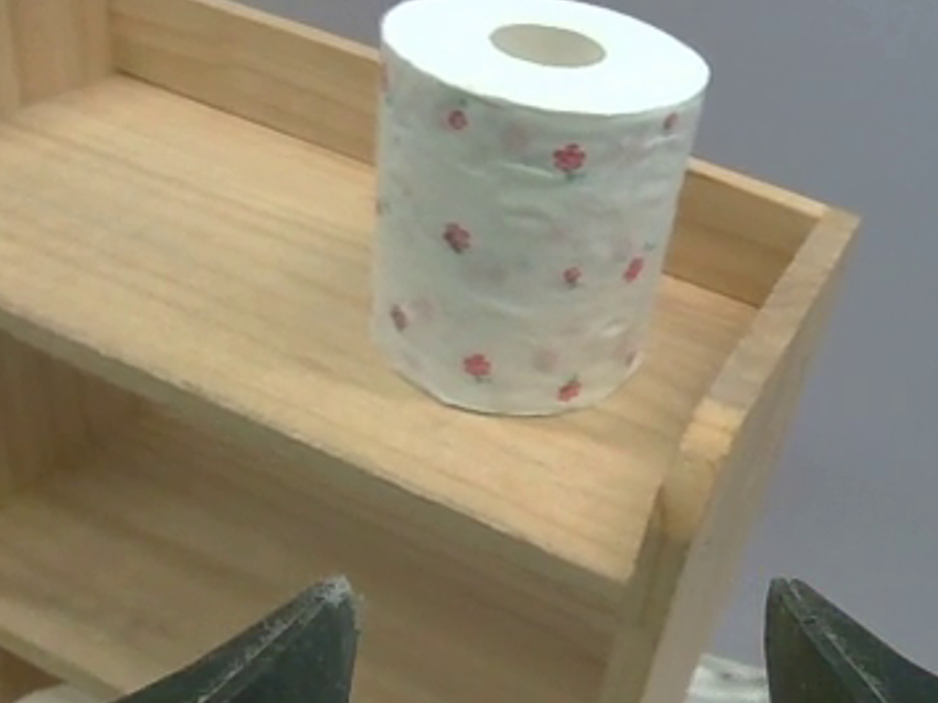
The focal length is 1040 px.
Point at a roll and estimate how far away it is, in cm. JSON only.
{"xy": [540, 117], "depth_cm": 30.4}
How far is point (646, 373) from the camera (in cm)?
40.9
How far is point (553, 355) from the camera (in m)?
0.361
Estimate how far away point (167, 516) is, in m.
0.599
